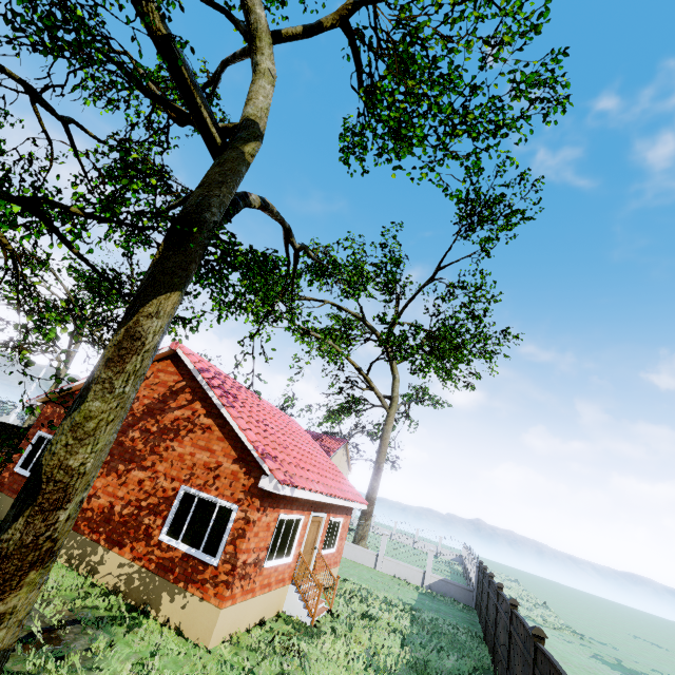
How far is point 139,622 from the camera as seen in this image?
25.2ft

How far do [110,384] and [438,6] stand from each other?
42.6 feet

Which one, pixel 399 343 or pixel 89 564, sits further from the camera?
pixel 399 343

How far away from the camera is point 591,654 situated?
18453mm

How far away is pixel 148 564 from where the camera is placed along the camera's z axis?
8.91 meters

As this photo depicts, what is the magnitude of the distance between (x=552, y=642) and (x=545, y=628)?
4.87m

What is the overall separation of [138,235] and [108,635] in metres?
11.2

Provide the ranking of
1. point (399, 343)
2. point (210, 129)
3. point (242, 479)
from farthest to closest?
point (399, 343) > point (242, 479) > point (210, 129)

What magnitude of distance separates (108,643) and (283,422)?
974cm

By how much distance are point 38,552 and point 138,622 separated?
5.01m

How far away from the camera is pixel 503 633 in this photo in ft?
35.2

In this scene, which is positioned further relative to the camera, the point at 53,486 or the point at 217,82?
the point at 217,82

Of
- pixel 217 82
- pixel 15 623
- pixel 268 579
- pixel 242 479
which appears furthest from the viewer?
pixel 217 82

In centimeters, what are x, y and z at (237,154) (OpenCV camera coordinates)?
(-210, -385, 711)

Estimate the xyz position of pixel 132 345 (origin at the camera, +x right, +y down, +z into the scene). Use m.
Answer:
(-3.26, 0.13, 5.37)

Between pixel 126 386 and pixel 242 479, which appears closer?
pixel 126 386

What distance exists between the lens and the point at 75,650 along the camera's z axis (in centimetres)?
634

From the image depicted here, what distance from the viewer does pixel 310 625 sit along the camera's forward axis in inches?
406

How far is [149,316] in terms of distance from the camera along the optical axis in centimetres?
556

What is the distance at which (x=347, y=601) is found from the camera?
13930 millimetres

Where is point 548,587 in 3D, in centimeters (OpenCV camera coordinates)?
(3172, 3757, 5062)

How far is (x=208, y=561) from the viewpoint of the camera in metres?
8.49

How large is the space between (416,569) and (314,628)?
14.2 metres
